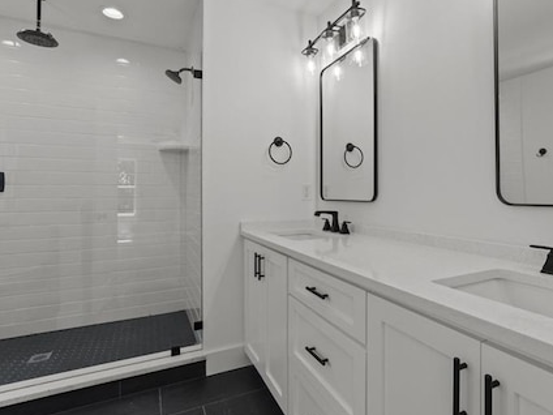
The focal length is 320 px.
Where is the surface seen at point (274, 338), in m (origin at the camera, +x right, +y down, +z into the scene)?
(0.01, 0.65, 1.66)

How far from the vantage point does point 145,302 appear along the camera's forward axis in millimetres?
2906

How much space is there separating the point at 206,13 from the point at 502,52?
1.79 meters

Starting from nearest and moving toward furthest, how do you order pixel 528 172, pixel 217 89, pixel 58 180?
pixel 528 172 < pixel 217 89 < pixel 58 180

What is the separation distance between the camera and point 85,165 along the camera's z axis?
2.80m

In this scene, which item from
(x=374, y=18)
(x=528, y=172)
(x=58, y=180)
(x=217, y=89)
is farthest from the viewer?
(x=58, y=180)

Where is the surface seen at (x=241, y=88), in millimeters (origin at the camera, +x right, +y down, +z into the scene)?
(-219, -818, 2189)

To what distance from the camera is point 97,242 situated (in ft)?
9.37

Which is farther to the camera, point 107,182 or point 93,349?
point 107,182

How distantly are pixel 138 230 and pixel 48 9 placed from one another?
1.73m

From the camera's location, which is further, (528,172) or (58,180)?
(58,180)

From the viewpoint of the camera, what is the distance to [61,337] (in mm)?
2594

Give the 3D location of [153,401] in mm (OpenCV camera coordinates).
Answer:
(-658, 1059, 1937)

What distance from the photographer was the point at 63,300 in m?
2.78

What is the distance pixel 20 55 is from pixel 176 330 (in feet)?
7.77

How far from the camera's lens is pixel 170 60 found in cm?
285

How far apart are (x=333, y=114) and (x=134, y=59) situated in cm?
184

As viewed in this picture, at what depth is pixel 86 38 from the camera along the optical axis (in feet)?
8.88

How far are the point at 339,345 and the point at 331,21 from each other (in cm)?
207

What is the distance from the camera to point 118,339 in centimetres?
246

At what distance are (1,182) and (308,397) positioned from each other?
2626mm

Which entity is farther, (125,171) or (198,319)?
(125,171)

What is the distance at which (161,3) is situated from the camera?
2.30 meters
